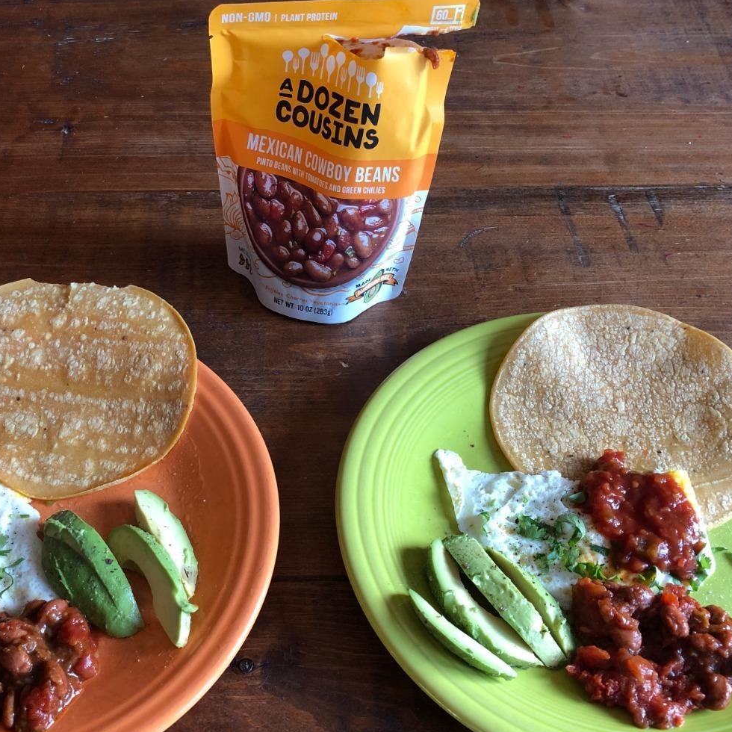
> How long would the sliced green avocado at (506, 598) be if I held it up to a ruler, in metres? Return JSON.
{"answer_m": 0.077}
> Ranking the corn tortilla at (632, 402) and the sliced green avocado at (506, 598) by distance from the camera, which comes out farther? Return JSON.
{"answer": "corn tortilla"}
> I want to know how far the fried egg at (535, 503) is from the camera. Report lengths in metres. Return JSON.
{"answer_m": 0.526}
